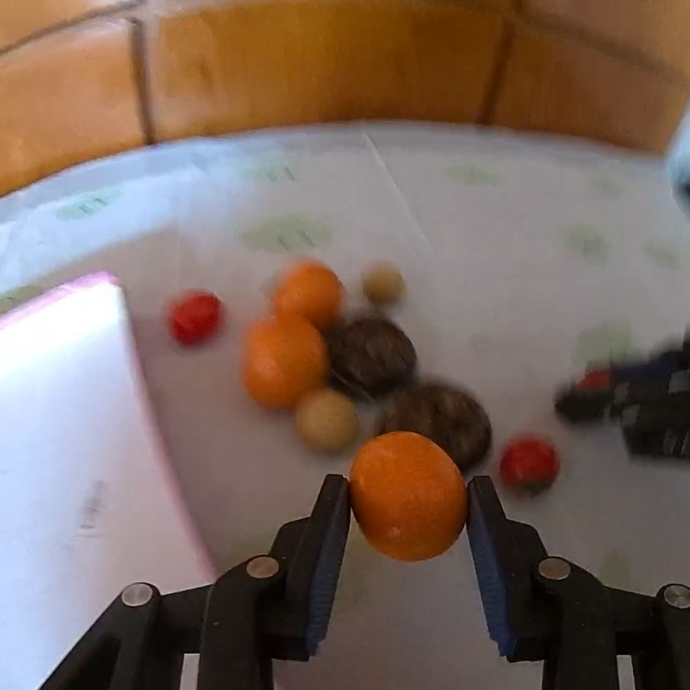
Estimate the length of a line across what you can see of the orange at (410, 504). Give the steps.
True span ~ 3.7 cm
Opposite edges: (389, 432), (426, 558)
Span in the image = sqrt((426 - 389)**2 + (558 - 432)**2) = 131 px
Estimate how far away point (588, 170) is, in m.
0.429
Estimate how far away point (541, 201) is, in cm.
35.0
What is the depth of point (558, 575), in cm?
7.3
